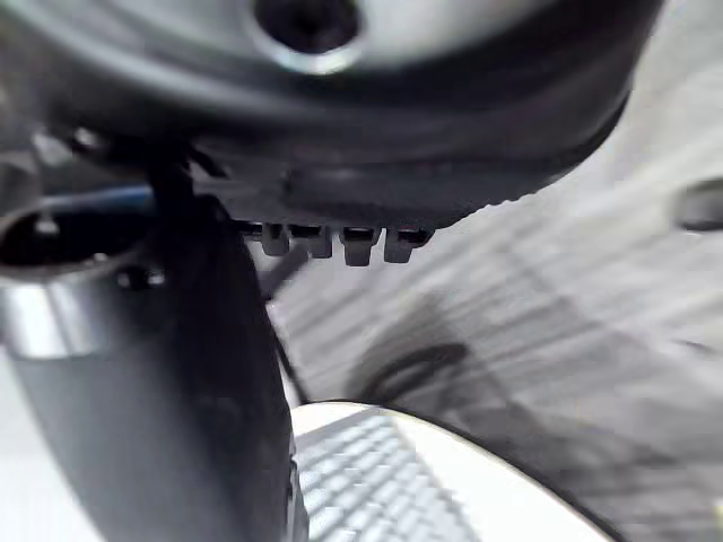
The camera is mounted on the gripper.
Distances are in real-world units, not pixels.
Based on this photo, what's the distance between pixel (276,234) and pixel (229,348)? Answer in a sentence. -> The distance is about 2.0 in.
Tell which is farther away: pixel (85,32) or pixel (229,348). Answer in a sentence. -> It's pixel (229,348).
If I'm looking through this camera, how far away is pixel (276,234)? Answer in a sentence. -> Pixel (276,234) sits about 4.2 in away.
